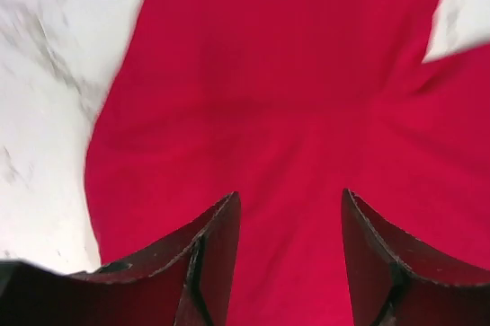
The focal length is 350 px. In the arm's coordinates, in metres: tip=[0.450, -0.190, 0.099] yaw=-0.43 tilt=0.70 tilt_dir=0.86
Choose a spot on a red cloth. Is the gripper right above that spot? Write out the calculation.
Red cloth: pixel (272, 83)
Spot straight below the gripper: (259, 158)
Offset right in the image ≈ 0.009 m
Offset up in the image ≈ 0.048 m
Image right, in the arm's axes = (cos(yaw), sin(yaw)) = (cos(-0.43), sin(-0.43)) = (0.909, -0.417)
Image up, in the arm's axes = (-sin(yaw), cos(yaw)) = (0.417, 0.909)
Move = offset right · image right + offset up · image up = 0.009 · (0.909, -0.417) + 0.048 · (0.417, 0.909) = (0.028, 0.040) m
New position = tip + move = (0.450, -0.190) + (0.028, 0.040) = (0.478, -0.150) m
Distance to move = √(0.028² + 0.040²) = 0.049 m
Lined up (within 0.02 m)? 0.049 ≥ 0.02, so no
